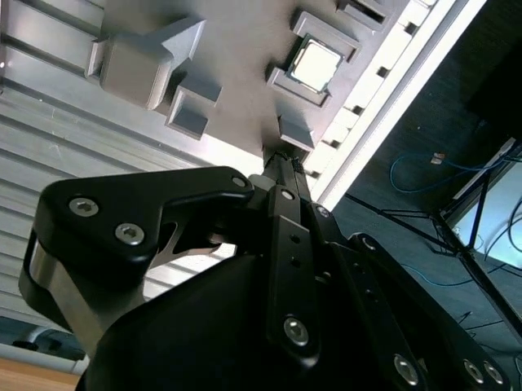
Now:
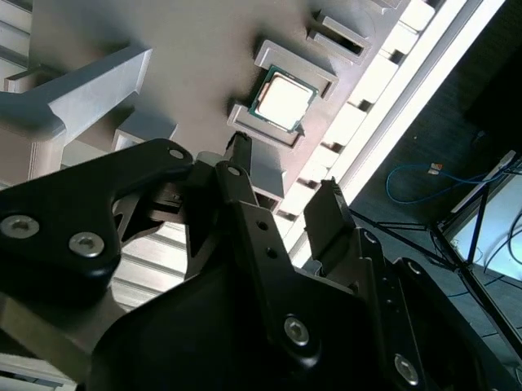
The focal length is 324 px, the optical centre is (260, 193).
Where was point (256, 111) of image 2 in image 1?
[292, 74]
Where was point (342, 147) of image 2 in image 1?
[361, 110]
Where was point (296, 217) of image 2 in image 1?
[319, 174]
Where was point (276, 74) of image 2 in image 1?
[310, 41]
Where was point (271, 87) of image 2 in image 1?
[305, 52]
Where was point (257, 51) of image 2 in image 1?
[295, 21]
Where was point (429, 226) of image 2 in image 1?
[432, 214]
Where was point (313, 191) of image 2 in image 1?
[335, 150]
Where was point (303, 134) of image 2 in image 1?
[330, 95]
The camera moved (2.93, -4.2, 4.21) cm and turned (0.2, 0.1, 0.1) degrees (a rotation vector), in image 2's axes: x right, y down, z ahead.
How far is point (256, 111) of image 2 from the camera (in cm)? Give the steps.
In image 1: (292, 74)
Lens distortion: small
With the camera's turn undone = (292, 74) rotated by (-0.2, -0.1, -0.1) degrees = (291, 75)
Parallax in y = 75 - 111 = -36 px
Pixels from centre = 75 - 193 = -118 px
Depth = (focal length × move down - pixels from centre × move ahead) / parallax = (324 × (-4.2) - (-118) × 4.21) / (-36) = (-1360.8 - (-496.78)) / (-36) = -864.02 / (-36) = 24.0 cm
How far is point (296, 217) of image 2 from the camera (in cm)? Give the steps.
In image 1: (319, 174)
Lens distortion: small
With the camera's turn undone = (319, 174) rotated by (-0.2, -0.1, -0.1) degrees = (318, 175)
Parallax in y = 175 - 217 = -42 px
Pixels from centre = 175 - 193 = -18 px
Depth = (focal length × move down - pixels from centre × move ahead) / parallax = (324 × (-4.2) - (-18) × 4.21) / (-42) = (-1360.8 - (-75.78)) / (-42) = -1285.02 / (-42) = 30.6 cm
